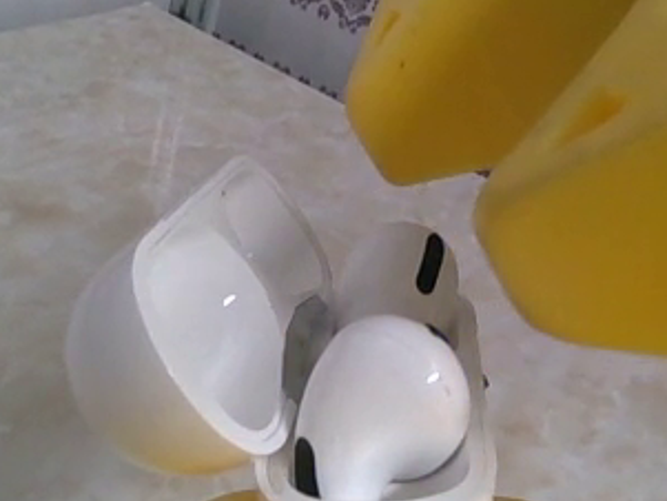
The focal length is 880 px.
farther one between the point at (16, 293) and the point at (142, 47): The point at (142, 47)
farther one between the point at (411, 107) and the point at (353, 351): The point at (411, 107)
farther one between the point at (280, 94) and the point at (439, 18): The point at (280, 94)
depth at the point at (435, 322): 3.2 inches
the point at (411, 107) distance from the point at (16, 293): 15.9 inches
